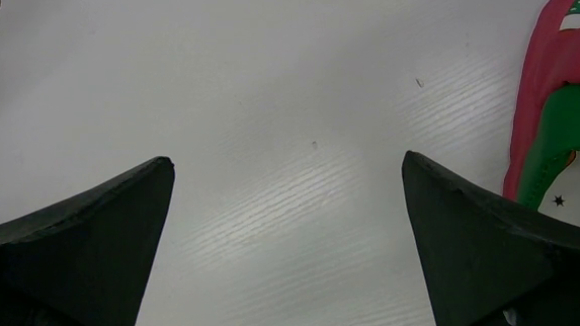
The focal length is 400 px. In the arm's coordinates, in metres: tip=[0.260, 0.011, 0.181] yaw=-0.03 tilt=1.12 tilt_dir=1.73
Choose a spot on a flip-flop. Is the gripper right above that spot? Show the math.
Flip-flop: pixel (576, 41)
Going straight down, the gripper lands at: (371, 180)
Error right in the image ≈ 0.123 m
Error up in the image ≈ 0.066 m
Image right, in the arm's axes = (cos(yaw), sin(yaw)) = (cos(-0.03), sin(-0.03)) = (1.000, -0.030)
Image up, in the arm's axes = (-sin(yaw), cos(yaw)) = (0.030, 1.000)
Move = error right × image right + error up × image up = 0.123 × (1.000, -0.030) + 0.066 × (0.030, 1.000) = (0.125, 0.062) m
Target = tip + move = (0.260, 0.011) + (0.125, 0.062) = (0.385, 0.073) m
Length of the move = √(0.125² + 0.062²) = 0.140 m
Lined up (within 0.02 m)? 0.140 ≥ 0.02, so no
